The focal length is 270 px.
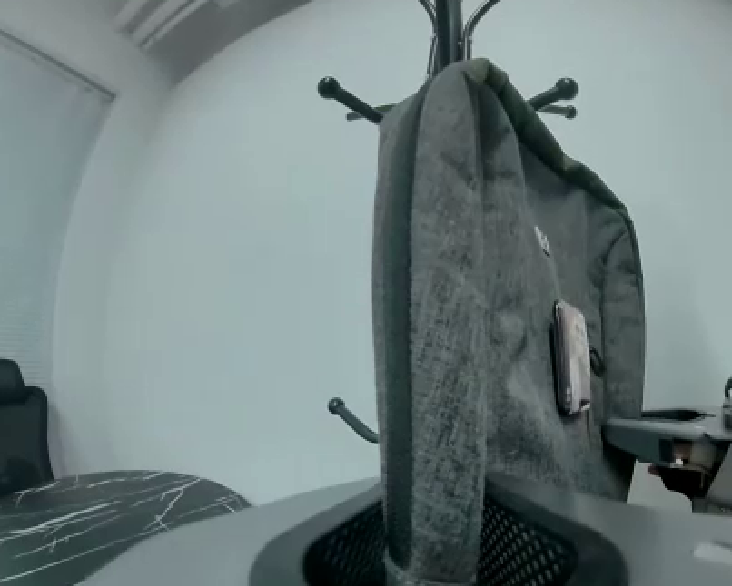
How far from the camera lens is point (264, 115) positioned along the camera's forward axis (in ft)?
2.731

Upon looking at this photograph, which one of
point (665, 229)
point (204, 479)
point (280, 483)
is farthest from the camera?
point (204, 479)

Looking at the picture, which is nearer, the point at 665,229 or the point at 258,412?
the point at 665,229

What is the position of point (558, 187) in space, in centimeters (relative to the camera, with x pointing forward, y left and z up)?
(18.7, -15.1, 9.4)

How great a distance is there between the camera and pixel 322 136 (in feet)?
2.228

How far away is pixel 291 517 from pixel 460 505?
0.154 feet

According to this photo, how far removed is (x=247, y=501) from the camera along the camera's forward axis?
54.6cm

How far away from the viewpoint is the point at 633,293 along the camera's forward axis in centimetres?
16.9

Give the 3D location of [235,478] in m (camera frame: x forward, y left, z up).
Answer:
(0.595, 0.359, -0.449)

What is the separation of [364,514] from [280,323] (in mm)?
576

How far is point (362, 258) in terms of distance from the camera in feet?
1.799

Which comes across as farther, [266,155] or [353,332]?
[266,155]

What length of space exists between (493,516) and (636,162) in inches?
27.50

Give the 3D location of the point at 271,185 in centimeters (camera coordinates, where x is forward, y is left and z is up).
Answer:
(71.8, 24.8, 27.8)

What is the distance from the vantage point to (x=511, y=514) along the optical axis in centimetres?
5.1

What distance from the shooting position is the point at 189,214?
86.6 centimetres

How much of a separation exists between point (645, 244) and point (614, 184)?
0.137 m

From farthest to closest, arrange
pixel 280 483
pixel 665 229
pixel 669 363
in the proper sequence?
pixel 280 483 > pixel 665 229 > pixel 669 363

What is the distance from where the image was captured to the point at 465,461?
6.2cm

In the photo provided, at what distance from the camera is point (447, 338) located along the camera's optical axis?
0.072 m

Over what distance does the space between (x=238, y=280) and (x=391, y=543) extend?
72.3 centimetres

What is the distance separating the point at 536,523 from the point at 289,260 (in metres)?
0.639

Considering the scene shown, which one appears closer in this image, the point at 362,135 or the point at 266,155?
the point at 362,135
